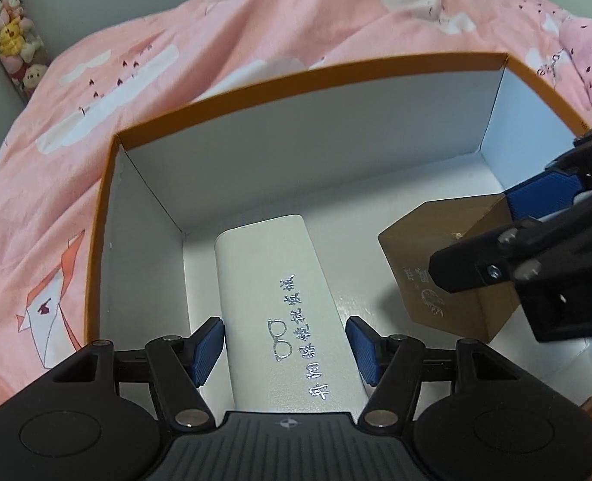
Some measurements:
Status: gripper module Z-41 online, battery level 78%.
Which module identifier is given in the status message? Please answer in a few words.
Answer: Module Z-41.
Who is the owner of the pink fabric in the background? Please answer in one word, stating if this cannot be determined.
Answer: Unknown
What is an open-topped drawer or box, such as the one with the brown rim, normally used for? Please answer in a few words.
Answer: Storing items.
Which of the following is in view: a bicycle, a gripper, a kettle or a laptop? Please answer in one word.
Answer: Gripper
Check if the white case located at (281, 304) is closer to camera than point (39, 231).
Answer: Yes.
